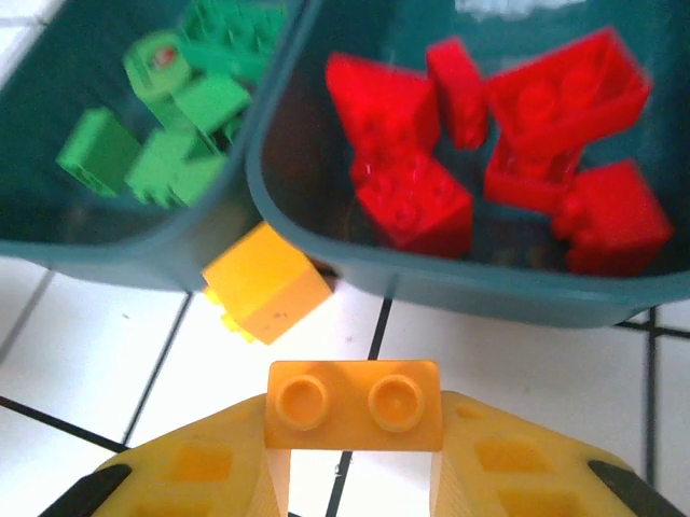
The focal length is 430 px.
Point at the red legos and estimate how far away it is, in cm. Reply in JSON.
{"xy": [410, 198], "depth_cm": 15.8}
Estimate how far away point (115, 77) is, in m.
0.280
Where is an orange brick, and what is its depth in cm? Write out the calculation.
Location: (355, 404)
Edges: (265, 406), (441, 406)
Size in pixels = 441 − 265 = 176 px
Actual size ≈ 3.1 cm
Depth = focal length × actual size ÷ size in pixels = 430 × 3.1 ÷ 176 = 7.6 cm
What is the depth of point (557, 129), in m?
0.154
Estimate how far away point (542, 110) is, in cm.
15.9
